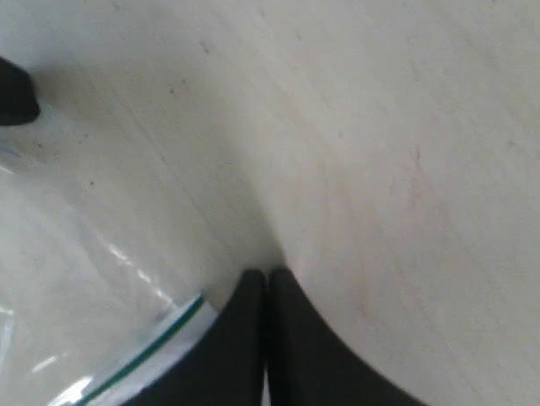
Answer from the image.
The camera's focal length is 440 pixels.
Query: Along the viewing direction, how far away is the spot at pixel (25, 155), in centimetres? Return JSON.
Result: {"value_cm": 13.0}
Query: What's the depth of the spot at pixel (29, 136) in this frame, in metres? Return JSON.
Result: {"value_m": 0.128}
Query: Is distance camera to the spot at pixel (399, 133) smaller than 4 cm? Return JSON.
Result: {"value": false}
